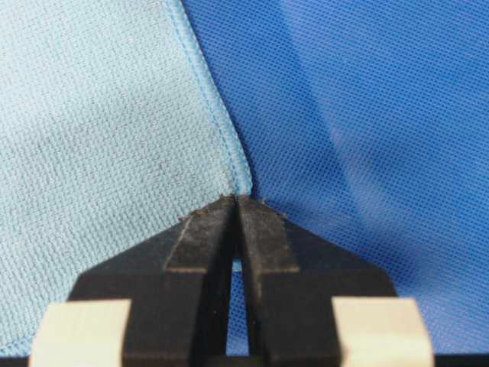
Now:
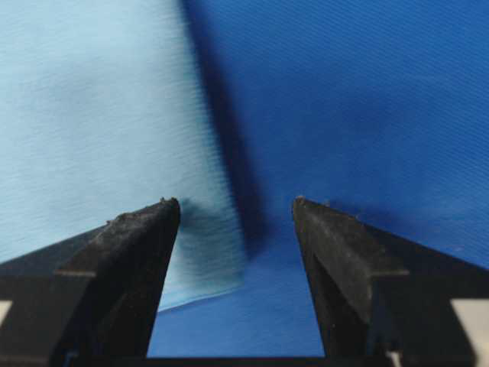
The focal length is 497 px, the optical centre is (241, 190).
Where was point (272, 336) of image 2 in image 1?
out of view
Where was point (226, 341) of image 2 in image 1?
out of view
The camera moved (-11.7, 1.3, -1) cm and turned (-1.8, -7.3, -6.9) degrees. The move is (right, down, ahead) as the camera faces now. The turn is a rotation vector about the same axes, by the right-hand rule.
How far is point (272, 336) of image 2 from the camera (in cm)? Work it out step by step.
Match in image 1: out of view, so can't triangulate
Depth ≈ 17.4 cm
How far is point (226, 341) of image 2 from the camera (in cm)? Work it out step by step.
Match in image 1: out of view, so can't triangulate
Depth ≈ 17.6 cm
